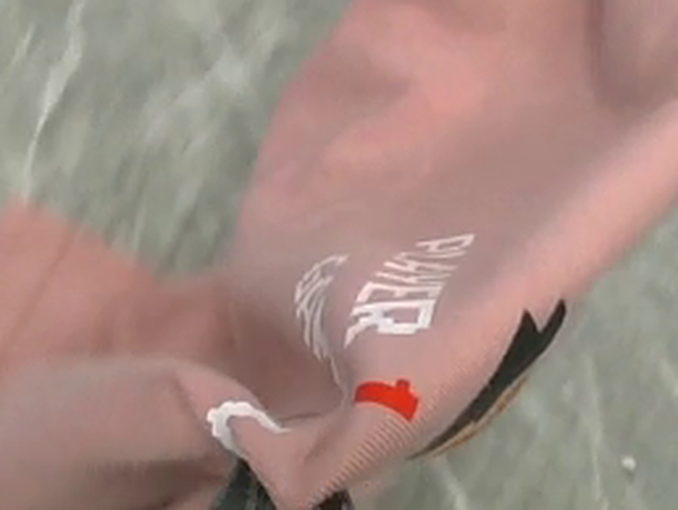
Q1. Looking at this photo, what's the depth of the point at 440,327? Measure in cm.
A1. The camera is 14.7cm from the point at 440,327.

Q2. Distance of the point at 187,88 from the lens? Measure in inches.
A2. It's 17.1in away.

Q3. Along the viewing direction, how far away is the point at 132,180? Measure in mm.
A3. Depth: 406mm.

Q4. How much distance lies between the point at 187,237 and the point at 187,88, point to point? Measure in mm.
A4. They're about 70mm apart.

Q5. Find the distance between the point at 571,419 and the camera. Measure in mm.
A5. Maybe 428mm.

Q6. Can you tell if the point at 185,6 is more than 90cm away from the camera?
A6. no

